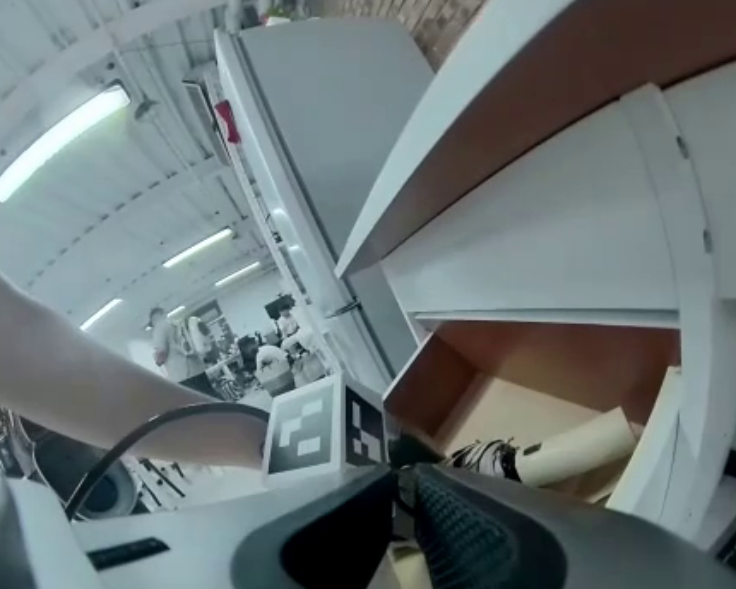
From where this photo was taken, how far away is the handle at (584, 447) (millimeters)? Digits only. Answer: 120
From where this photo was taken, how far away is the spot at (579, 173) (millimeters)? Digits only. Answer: 80
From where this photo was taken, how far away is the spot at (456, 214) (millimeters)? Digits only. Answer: 164
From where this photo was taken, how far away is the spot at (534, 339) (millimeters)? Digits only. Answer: 183
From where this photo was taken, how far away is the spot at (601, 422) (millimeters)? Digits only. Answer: 123
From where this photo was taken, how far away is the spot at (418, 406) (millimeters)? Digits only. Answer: 327
